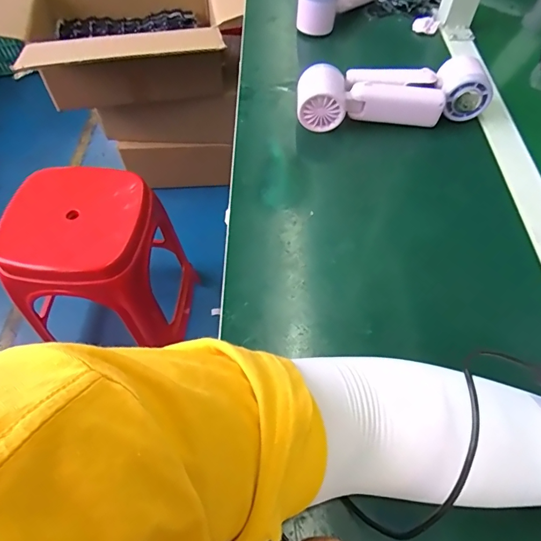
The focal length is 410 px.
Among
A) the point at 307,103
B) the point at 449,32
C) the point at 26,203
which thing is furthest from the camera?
the point at 26,203

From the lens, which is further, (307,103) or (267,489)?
(307,103)

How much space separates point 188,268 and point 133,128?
19.29 inches

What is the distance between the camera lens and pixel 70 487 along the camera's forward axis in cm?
12.9

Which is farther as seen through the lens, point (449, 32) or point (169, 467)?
point (449, 32)

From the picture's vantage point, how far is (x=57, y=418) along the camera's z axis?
0.133m

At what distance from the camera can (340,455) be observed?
0.776 feet

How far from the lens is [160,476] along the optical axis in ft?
0.480

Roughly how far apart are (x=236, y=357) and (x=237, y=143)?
32.9 centimetres

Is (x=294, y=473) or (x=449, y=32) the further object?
(x=449, y=32)

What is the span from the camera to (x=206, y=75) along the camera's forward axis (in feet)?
3.555

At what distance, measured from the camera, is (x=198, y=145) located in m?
1.376

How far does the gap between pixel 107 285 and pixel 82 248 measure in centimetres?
10.9

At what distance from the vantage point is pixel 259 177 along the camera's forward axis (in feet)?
1.476

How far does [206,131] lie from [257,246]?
1.035 meters

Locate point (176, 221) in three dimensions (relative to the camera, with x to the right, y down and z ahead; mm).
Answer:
(-347, -179, 1511)

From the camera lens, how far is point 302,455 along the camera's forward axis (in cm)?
20.3

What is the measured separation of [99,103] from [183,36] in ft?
1.115

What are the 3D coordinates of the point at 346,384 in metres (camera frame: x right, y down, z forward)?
(0.046, 0.069, 0.248)

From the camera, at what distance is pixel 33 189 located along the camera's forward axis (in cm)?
83.4

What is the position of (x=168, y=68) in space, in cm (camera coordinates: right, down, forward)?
(-25.2, -49.7, 101.3)

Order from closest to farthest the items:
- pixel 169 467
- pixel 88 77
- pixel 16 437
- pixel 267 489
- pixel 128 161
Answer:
1. pixel 16 437
2. pixel 169 467
3. pixel 267 489
4. pixel 88 77
5. pixel 128 161

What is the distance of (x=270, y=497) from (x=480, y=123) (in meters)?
0.495
